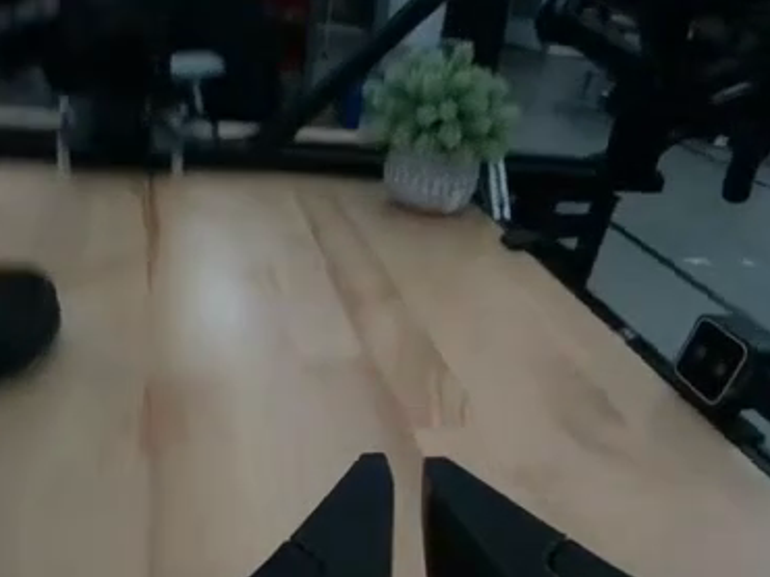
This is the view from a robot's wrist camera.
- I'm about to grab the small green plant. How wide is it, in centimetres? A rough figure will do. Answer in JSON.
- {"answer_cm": 14}
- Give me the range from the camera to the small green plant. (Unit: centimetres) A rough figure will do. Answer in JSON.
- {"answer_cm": 61}
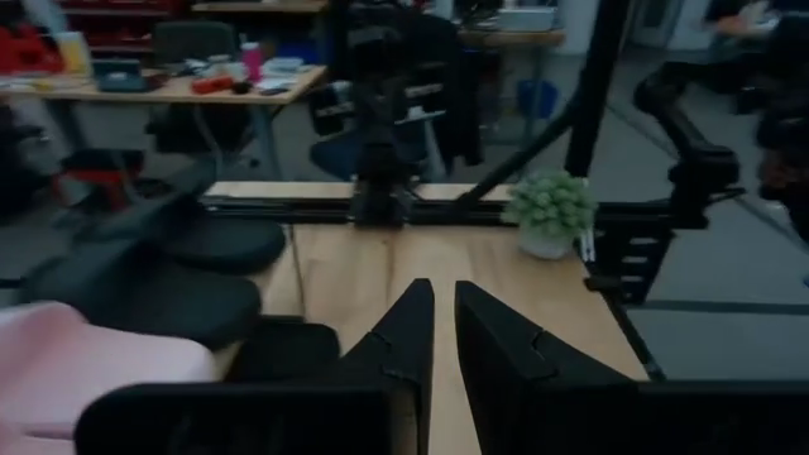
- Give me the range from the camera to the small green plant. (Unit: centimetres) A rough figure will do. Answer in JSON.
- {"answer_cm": 66}
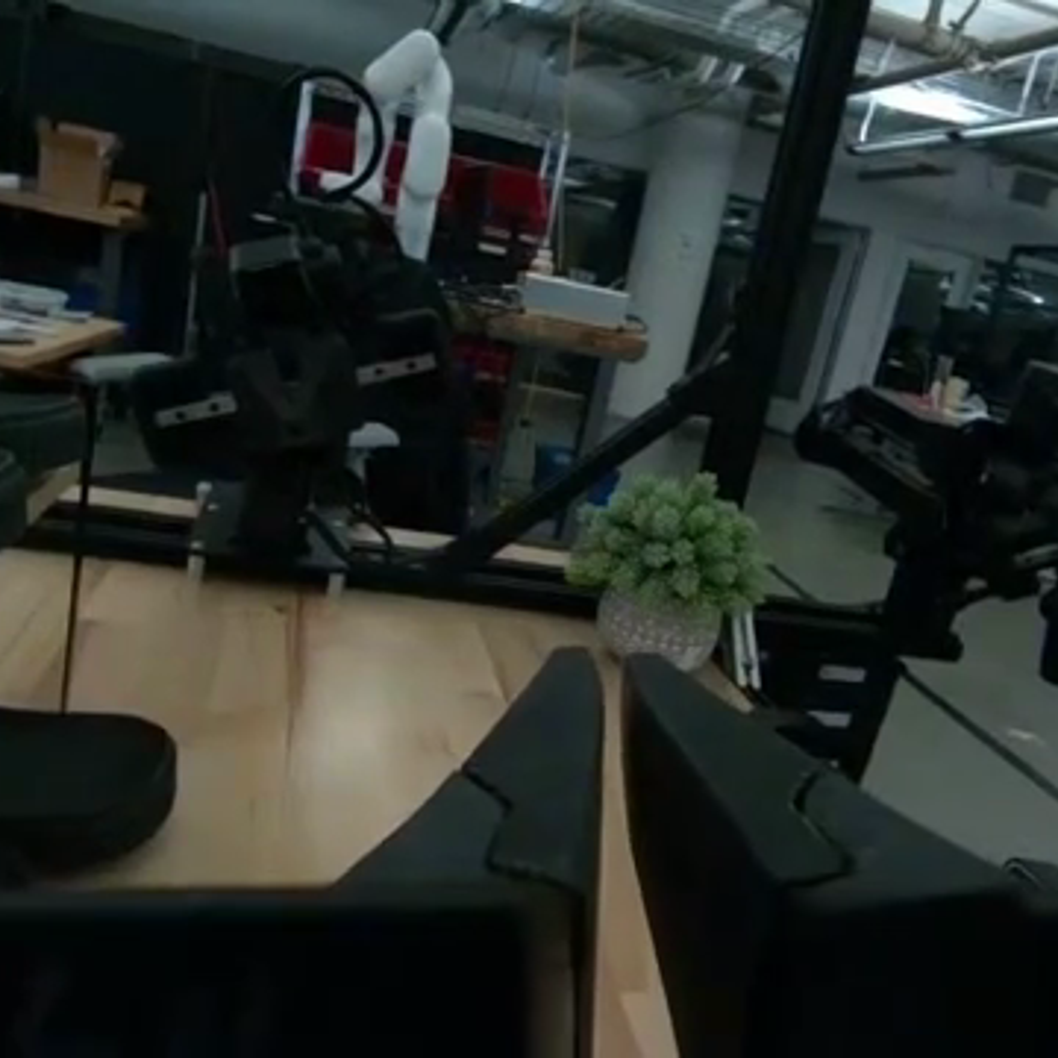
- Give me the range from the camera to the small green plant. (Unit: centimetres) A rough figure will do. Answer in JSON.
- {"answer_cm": 69}
